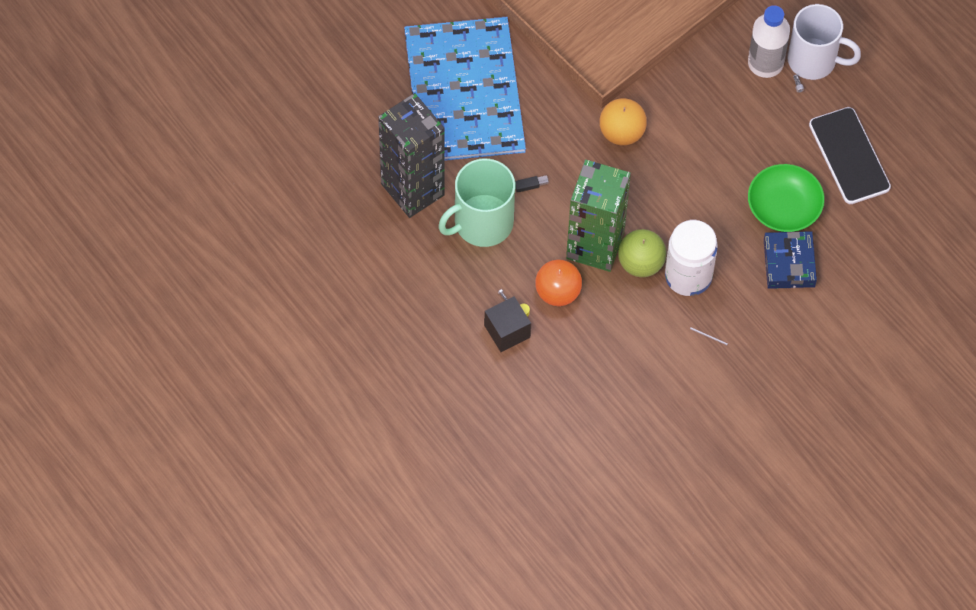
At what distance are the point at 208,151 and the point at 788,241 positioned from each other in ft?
2.95

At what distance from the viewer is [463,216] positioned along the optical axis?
4.84m

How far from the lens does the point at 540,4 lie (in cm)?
508.1

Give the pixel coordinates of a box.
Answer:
(790, 260)

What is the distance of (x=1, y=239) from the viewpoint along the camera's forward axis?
4893mm

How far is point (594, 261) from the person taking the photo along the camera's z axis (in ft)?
15.97

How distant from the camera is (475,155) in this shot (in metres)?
4.96

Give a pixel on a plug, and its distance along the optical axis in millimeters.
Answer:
(531, 183), 4932 millimeters

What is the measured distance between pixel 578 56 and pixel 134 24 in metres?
0.70

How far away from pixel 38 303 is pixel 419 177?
1.978 feet

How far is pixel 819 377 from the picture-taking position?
15.775ft

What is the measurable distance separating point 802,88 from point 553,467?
747 mm

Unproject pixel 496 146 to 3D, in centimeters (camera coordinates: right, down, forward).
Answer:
(1.2, -24.3, 495.9)

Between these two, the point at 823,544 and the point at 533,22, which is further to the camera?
the point at 533,22

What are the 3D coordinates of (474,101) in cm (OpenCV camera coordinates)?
(-2.1, -31.5, 499.4)

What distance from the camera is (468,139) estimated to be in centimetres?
496.4

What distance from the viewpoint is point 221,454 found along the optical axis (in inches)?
186.74
